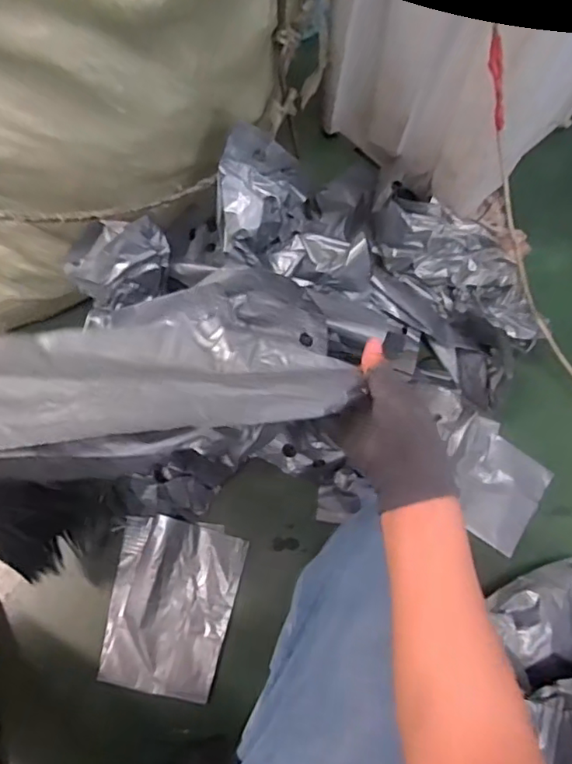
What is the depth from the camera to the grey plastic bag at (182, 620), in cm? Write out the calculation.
Edge pixels: (188, 521), (154, 694)
Actual size parallel to the image plane ≈ 23.7 cm
Size in pixels = √((188 - 154)² + (694 - 521)²) = 176 px
Focal length ≈ 560 px
Distance from the camera = focal length × actual size / size in pixels = 560 × 23.7 / 176 = 75.4 cm
